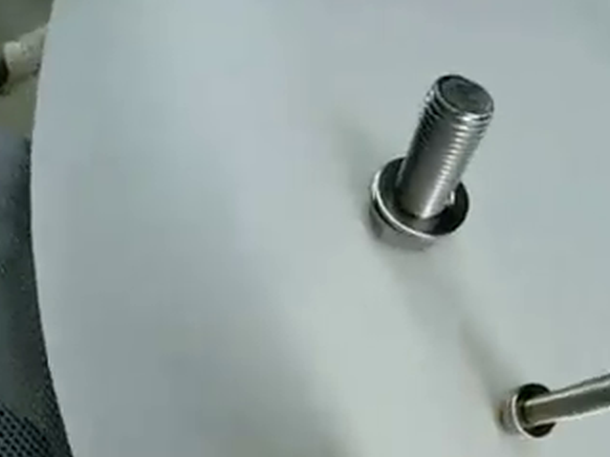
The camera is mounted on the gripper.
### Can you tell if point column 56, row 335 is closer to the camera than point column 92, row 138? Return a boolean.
true

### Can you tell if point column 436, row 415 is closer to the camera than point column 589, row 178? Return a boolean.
true

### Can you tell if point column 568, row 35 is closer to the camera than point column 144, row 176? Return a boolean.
false

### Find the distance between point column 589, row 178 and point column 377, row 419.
0.173 m

